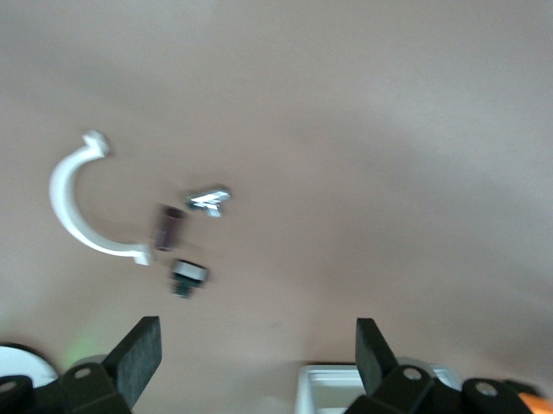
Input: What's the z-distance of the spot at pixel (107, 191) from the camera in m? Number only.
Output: 0.475
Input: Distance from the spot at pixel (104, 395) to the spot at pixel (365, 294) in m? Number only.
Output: 0.519
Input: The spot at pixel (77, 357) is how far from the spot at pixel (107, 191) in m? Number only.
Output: 0.349
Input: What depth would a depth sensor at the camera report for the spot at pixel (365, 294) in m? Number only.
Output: 0.565
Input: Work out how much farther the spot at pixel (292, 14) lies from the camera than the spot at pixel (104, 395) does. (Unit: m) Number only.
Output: 0.296
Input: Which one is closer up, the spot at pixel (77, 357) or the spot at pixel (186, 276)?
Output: spot at pixel (186, 276)
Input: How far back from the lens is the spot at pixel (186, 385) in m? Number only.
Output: 0.648
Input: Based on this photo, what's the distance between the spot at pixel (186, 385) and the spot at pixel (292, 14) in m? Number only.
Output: 0.658
